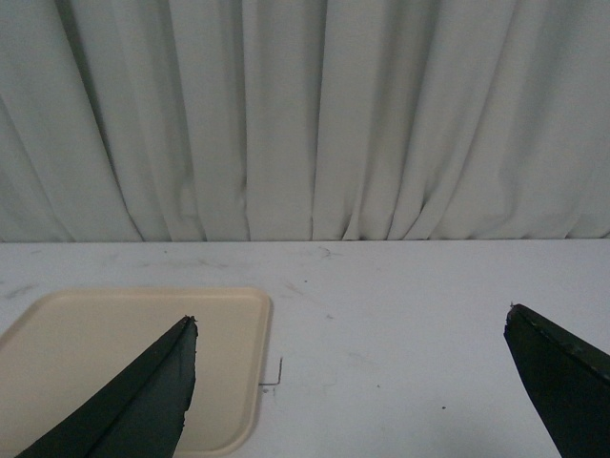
Q1. What depth would a depth sensor at the camera report for the plate at (96,334)?
A1. 448 mm

Q2. Let me check the distance from the plate at (96,334) to the point at (565,260).
A2. 660 mm

Q3. Find the distance between the point at (104,249) and the point at (94,441).
A3. 604 mm

Q4. Estimate the camera's range to the point at (104,249).
A4. 598 mm

Q5. I'd like the distance from the camera to the point at (519,98).
A5. 477 mm

Q6. Please tell me the depth of the point at (565,260) as seen from the camera.
A6. 570 mm

Q7. From this vantage point, how far off is the point at (361,109)?
A7. 465 mm

